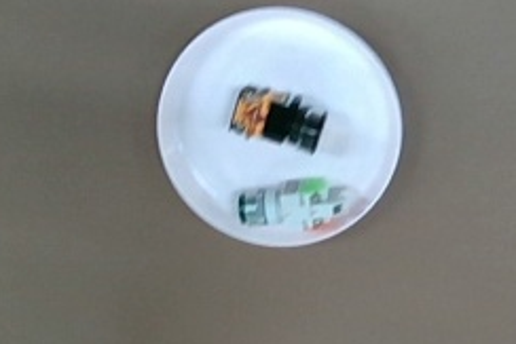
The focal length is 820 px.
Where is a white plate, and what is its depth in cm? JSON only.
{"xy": [303, 53], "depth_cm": 61.3}
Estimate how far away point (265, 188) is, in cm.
62.6
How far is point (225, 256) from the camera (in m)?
0.656
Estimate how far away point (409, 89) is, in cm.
62.4
